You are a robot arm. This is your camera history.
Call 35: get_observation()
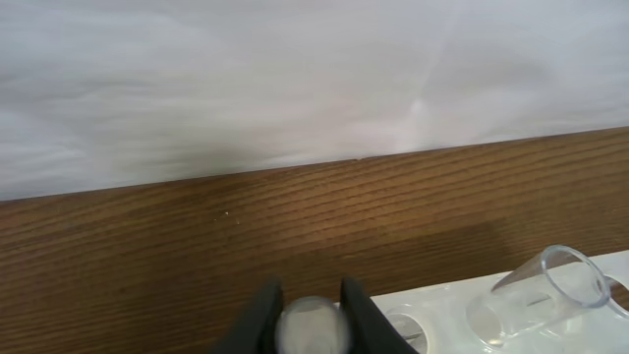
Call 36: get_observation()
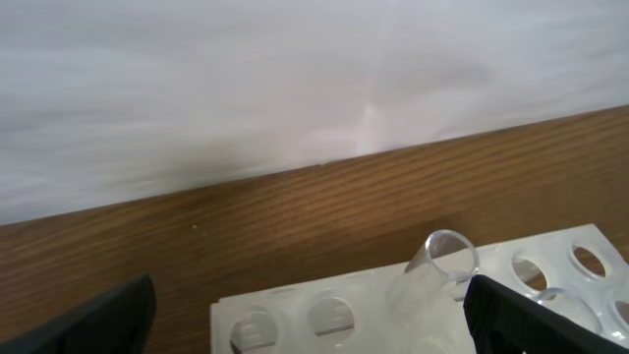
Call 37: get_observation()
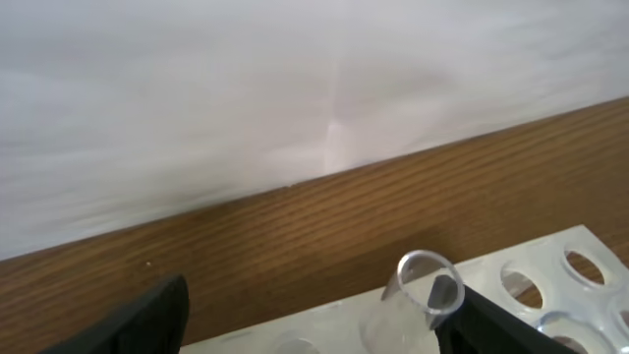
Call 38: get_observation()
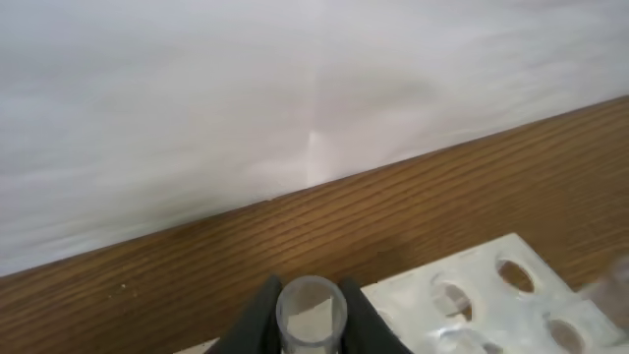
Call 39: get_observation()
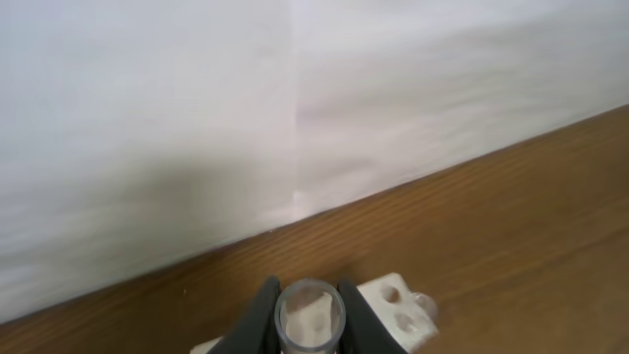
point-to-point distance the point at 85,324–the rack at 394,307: 31.5cm
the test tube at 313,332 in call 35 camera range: 7.7cm
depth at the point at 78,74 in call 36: 17.7cm
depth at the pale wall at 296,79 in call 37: 20.8cm
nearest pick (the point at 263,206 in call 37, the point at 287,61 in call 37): the point at 287,61 in call 37
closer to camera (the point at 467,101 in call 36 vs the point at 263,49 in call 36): the point at 263,49 in call 36
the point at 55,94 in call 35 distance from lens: 18.4cm
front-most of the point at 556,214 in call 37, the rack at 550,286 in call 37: the rack at 550,286 in call 37
